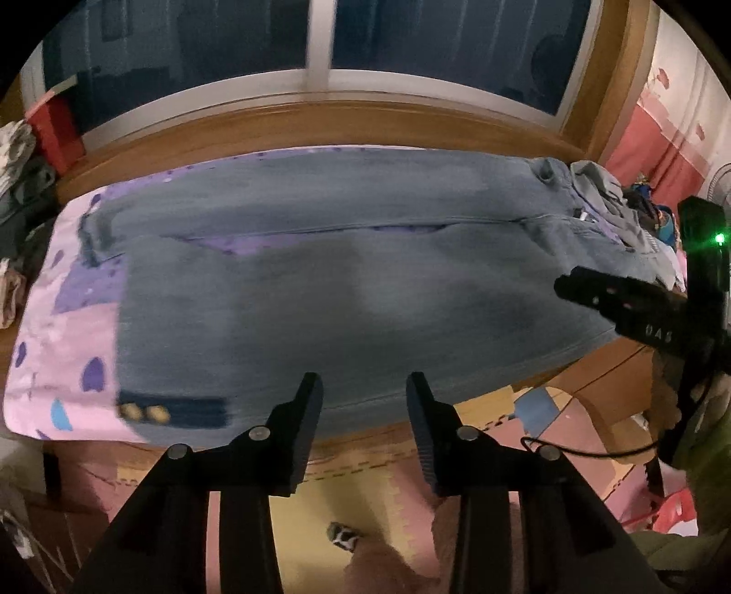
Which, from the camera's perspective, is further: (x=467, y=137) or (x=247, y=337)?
(x=467, y=137)

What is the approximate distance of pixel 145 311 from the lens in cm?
20.8

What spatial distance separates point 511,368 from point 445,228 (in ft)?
0.54

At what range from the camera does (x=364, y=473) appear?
784 millimetres

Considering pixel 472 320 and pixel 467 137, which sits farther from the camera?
pixel 467 137

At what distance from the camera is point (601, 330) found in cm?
23.7

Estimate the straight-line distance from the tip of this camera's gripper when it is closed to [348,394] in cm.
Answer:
6.5

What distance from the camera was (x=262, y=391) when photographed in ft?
0.60

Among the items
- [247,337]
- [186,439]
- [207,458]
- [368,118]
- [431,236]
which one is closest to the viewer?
[207,458]

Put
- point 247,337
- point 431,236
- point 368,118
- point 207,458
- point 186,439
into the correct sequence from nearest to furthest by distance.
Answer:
1. point 207,458
2. point 186,439
3. point 247,337
4. point 431,236
5. point 368,118

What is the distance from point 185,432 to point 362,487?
2.566 ft

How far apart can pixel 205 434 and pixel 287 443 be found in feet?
0.43

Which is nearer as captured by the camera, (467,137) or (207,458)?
(207,458)

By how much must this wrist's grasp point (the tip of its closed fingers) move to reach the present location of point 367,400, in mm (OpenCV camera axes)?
(2, 29, 58)

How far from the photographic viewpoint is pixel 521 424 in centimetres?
93.2

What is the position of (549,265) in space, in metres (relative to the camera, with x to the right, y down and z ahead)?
(0.226, -0.051, 0.286)

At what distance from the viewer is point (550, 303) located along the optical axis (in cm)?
25.3

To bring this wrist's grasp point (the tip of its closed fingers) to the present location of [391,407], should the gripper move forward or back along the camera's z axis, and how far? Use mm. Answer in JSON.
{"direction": "forward", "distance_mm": 56}

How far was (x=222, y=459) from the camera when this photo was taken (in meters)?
0.07

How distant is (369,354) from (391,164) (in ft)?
0.97

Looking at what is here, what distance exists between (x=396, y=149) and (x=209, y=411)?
436mm

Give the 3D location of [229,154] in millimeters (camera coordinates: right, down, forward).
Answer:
(-216, -246, 366)

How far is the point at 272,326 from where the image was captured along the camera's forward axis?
0.21 metres

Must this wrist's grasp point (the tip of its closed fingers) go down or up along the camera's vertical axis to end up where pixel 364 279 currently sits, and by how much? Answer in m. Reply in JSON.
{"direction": "up", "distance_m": 0.059}

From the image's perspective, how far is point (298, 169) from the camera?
1.121ft

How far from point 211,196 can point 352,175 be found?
7.38 inches

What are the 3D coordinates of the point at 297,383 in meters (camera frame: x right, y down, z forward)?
(-0.047, 0.054, 0.190)
